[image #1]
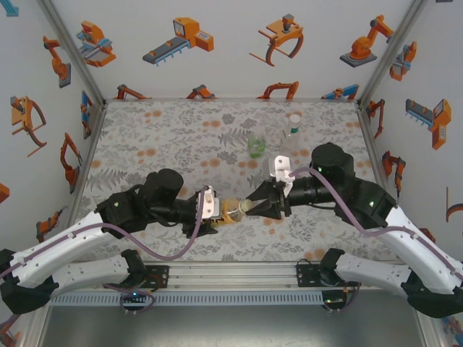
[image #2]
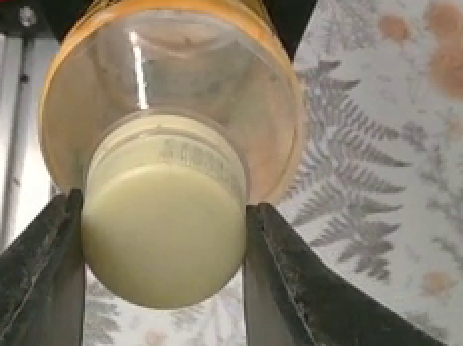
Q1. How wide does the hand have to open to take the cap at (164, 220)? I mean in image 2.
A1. 2.8 centimetres

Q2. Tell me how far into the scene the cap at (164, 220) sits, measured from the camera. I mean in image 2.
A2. 13.8 centimetres

